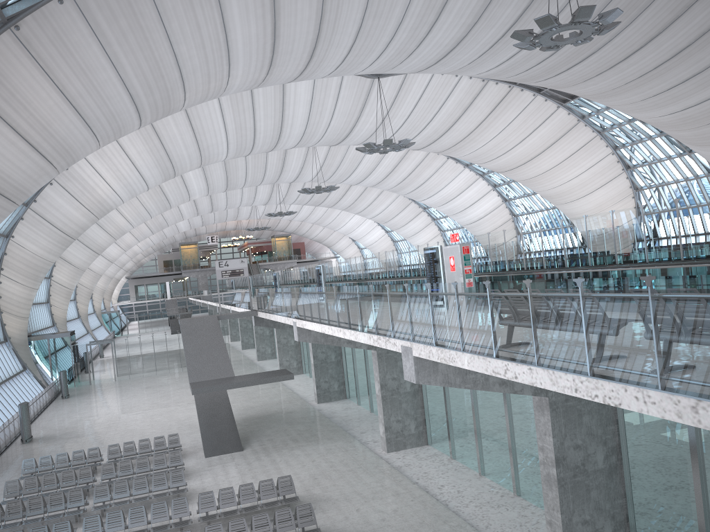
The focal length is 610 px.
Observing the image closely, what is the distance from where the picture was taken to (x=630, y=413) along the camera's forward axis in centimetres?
1218

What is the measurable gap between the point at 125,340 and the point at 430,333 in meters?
41.1

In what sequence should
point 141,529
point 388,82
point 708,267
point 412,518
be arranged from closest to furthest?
point 708,267 < point 412,518 < point 141,529 < point 388,82

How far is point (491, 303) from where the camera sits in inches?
329

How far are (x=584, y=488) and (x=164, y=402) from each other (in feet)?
92.4

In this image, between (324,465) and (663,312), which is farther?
(324,465)

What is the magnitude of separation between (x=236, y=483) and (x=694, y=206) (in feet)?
50.1

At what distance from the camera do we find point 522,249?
1852cm

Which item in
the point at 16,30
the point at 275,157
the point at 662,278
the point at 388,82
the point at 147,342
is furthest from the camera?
the point at 275,157

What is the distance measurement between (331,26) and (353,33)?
1.36 meters

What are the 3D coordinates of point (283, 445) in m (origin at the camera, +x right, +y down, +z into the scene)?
(-2.76, 6.90, 23.66)

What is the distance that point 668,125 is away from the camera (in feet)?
128

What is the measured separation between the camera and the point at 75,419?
3305cm

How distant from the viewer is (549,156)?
50.8 m

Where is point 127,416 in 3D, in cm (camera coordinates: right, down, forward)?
(-1194, 793, 3234)

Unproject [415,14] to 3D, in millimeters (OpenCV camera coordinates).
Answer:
(2675, -11080, 27107)

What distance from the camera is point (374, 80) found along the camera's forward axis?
41.7m

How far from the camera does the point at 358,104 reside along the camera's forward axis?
143 ft

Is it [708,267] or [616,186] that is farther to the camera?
[616,186]

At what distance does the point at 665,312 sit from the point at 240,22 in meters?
22.1

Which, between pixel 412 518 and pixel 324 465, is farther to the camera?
pixel 324 465

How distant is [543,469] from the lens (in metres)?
12.4

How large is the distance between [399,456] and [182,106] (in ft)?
60.4
